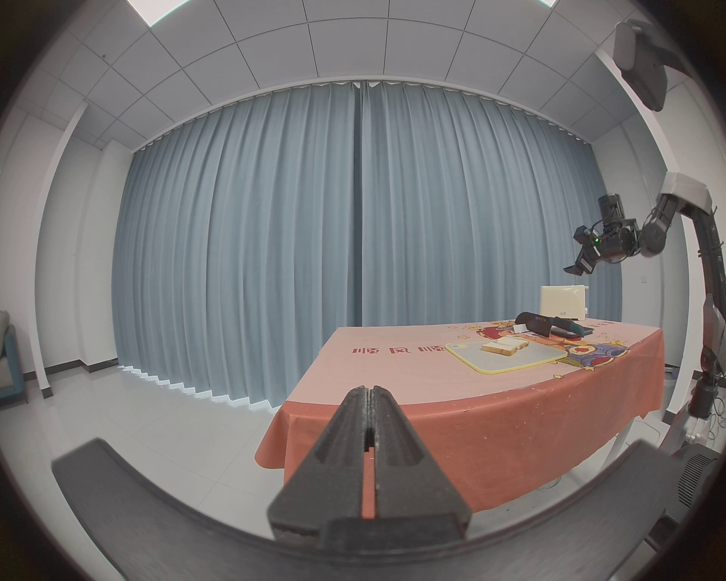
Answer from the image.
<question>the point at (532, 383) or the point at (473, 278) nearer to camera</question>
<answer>point at (532, 383)</answer>
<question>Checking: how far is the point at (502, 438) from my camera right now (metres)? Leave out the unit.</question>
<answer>0.19</answer>
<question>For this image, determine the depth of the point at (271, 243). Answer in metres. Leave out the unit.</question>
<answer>1.31</answer>
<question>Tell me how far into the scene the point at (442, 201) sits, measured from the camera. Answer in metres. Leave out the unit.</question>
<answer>1.29</answer>
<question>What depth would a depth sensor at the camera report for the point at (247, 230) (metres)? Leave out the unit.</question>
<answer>1.31</answer>
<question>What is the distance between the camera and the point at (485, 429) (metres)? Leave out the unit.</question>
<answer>0.20</answer>
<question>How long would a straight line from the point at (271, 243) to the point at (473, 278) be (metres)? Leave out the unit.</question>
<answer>1.46</answer>
